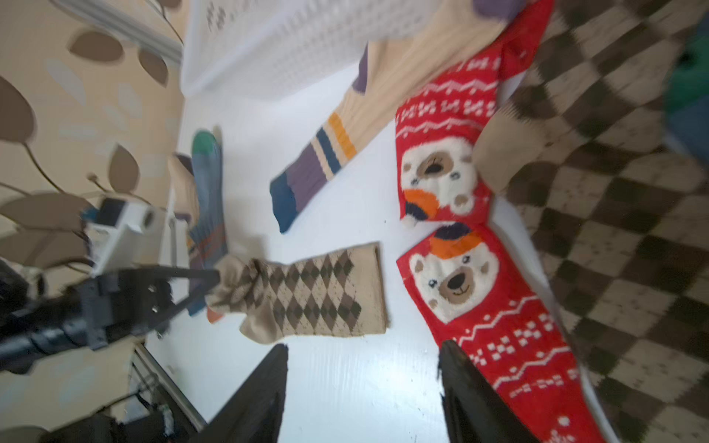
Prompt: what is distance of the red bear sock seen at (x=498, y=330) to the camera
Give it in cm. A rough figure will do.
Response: 16 cm

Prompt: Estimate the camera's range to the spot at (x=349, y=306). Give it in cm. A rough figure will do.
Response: 24 cm

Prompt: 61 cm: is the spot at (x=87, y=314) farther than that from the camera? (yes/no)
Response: no

